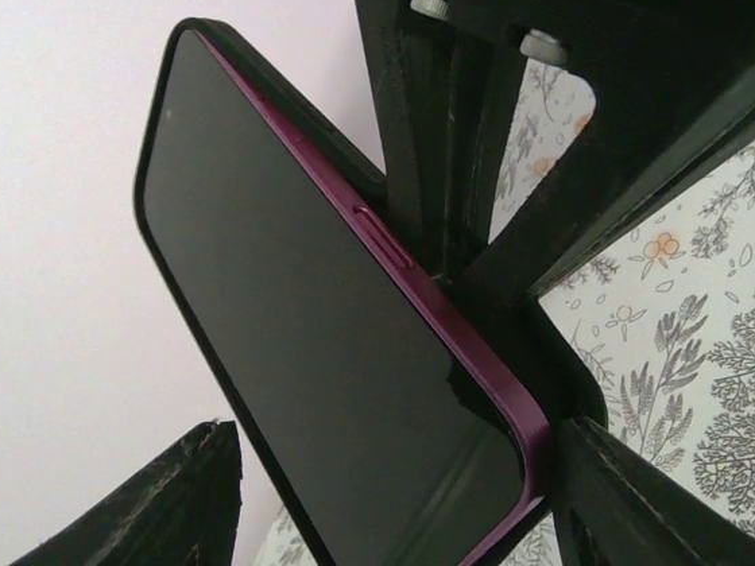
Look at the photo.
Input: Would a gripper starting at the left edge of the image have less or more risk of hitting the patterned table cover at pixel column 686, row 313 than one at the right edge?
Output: less
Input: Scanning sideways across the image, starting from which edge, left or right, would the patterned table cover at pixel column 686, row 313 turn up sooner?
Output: right
